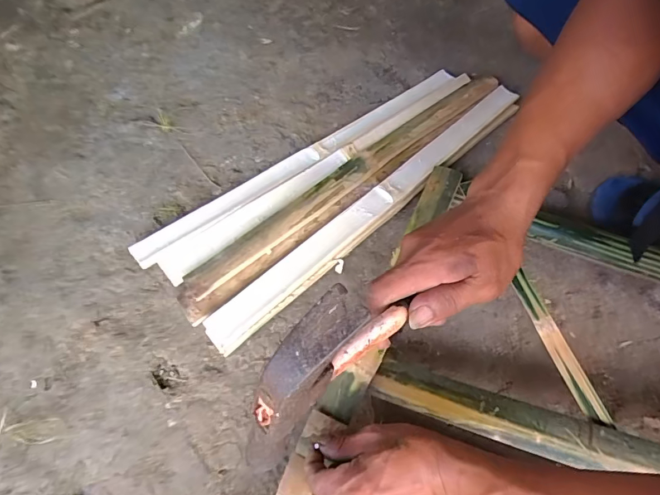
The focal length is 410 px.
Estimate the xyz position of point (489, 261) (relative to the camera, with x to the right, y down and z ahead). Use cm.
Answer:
(10.9, 0.9, 27.7)

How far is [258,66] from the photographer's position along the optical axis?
0.845 meters

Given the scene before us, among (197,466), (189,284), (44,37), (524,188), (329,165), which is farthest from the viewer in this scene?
(44,37)

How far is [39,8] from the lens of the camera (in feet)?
3.396

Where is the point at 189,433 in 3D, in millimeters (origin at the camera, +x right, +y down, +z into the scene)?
(-157, 209, 503)

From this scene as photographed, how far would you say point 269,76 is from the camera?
2.717 ft

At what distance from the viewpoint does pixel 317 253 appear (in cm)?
55.3

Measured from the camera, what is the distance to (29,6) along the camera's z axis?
3.417ft

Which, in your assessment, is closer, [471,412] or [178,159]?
[471,412]

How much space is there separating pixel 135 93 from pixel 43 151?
19.4cm

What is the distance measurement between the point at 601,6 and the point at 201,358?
54.6 cm

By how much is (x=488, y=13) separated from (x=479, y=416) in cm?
87.3

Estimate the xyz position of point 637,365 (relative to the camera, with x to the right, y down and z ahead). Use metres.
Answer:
(0.380, 0.145, 0.497)

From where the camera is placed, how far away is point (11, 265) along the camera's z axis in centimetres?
65.6

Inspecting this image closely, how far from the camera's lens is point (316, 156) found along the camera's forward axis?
658 mm

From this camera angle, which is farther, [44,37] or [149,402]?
[44,37]

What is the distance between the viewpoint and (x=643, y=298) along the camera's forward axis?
21.16 inches

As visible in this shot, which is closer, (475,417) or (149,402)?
(475,417)

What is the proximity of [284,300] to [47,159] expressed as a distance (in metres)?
0.534

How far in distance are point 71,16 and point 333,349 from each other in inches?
47.44

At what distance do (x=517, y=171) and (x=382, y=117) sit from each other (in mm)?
430

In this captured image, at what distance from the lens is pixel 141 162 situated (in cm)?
69.8

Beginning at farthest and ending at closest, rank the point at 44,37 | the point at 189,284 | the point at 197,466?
the point at 44,37 > the point at 189,284 > the point at 197,466
